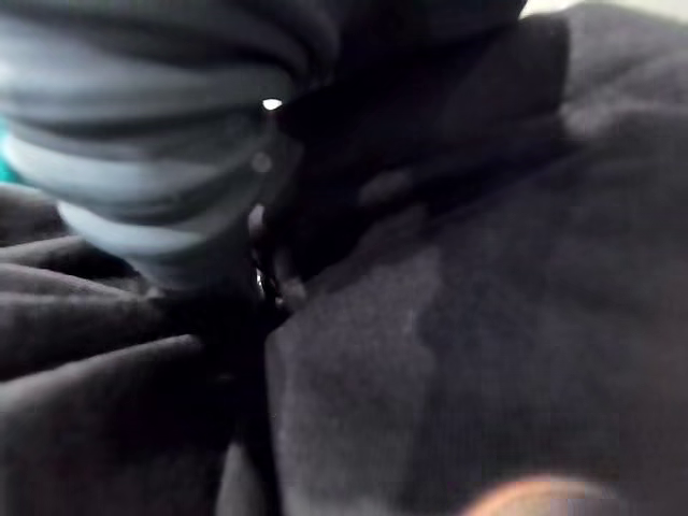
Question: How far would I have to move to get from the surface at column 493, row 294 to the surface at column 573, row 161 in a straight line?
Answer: Straight line: 3.6 cm.

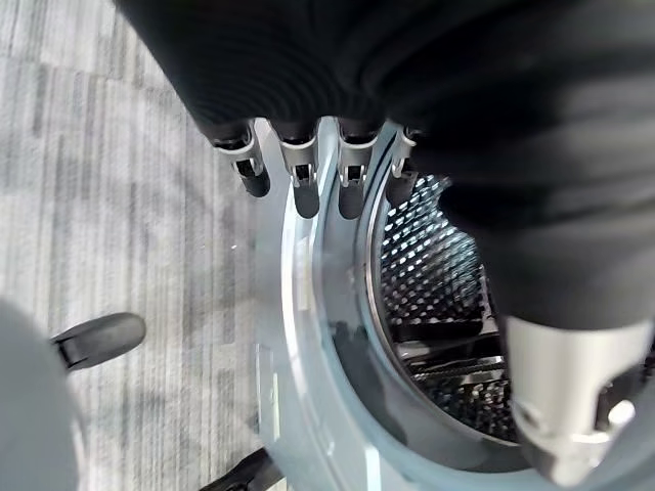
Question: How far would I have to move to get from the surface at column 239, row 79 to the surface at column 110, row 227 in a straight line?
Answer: Straight line: 54.1 cm.

